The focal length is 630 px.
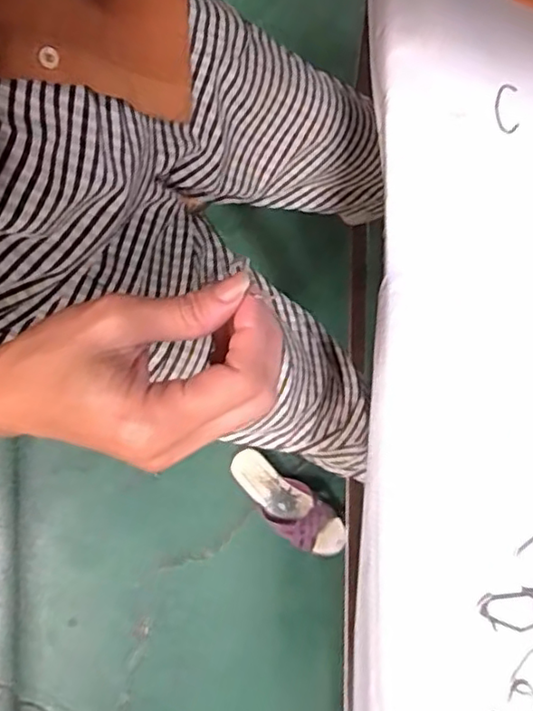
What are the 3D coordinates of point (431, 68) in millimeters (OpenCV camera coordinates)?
(104, -181, 369)

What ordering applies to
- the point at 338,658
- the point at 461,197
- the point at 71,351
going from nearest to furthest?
1. the point at 71,351
2. the point at 461,197
3. the point at 338,658

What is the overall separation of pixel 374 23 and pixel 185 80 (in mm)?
139

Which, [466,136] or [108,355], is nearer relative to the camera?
[108,355]

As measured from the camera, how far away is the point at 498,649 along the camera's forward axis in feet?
1.11

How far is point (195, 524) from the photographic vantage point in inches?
44.78

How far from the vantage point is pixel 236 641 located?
111.9 centimetres

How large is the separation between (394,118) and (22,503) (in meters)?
1.01

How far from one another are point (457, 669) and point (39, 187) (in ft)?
1.09

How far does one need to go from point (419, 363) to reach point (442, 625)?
134 mm

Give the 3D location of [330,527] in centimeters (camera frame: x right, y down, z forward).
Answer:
(11.2, 27.4, 110.2)

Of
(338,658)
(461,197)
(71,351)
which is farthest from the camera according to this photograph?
(338,658)

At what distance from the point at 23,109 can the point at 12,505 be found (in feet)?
3.17

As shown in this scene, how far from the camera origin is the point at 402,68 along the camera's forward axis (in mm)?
370

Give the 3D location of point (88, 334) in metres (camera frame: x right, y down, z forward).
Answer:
(-0.069, -0.011, 0.255)

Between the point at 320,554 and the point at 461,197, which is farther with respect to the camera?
the point at 320,554

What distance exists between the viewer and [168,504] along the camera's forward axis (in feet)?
3.76

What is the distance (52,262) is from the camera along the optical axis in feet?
1.28

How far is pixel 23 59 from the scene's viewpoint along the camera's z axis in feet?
1.08

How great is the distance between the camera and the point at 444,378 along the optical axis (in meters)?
0.36

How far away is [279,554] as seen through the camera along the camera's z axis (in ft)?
3.62

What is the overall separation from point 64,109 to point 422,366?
0.25 m
